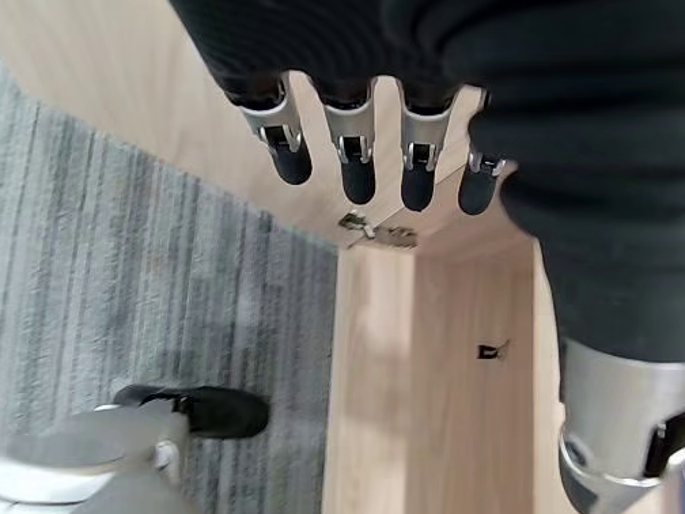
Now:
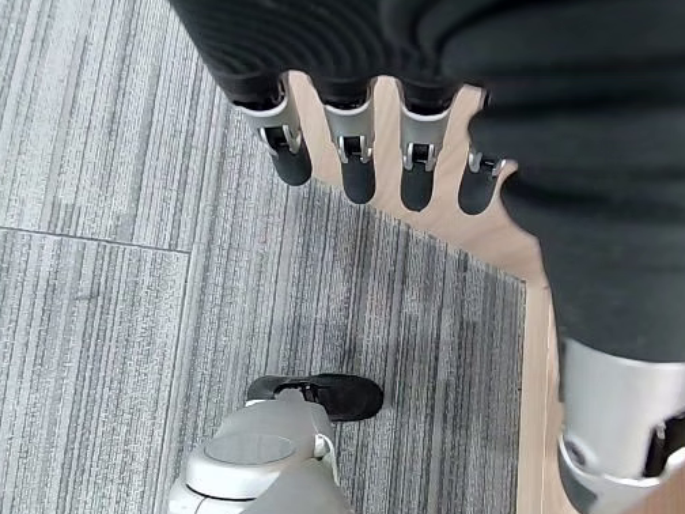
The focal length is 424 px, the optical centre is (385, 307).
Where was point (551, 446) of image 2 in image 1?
[358, 413]
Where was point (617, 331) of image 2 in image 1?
on the gripper
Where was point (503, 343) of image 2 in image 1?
[312, 308]
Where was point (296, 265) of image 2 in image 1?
[49, 217]
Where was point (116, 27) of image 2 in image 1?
out of view
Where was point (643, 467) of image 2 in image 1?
on the gripper
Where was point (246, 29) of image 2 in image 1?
on the gripper
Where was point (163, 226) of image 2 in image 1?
out of view
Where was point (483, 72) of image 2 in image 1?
on the gripper
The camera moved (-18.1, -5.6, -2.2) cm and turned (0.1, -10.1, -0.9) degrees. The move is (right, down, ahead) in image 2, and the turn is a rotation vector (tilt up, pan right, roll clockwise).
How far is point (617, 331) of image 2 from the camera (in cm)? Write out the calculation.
Match in image 1: it moves with the camera, so can't triangulate
Estimated depth: about 6.9 cm
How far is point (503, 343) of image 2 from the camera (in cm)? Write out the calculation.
Match in image 1: (312, 308)
Lens distortion: small
Without the rotation = (312, 308) rotated by (-0.1, 10.1, 0.9) degrees = (387, 308)
Parallax in x = 387 - 503 = -116 px
Pixels from centre = 387 - 385 = 2 px
Depth = (focal length * move right - pixels from centre * move ahead) / parallax = (424 * (-18.1) - 2 * (-2.2)) / (-116) = (-7674.4 - (-4.4)) / (-116) = -7670 / (-116) = 66.1 cm
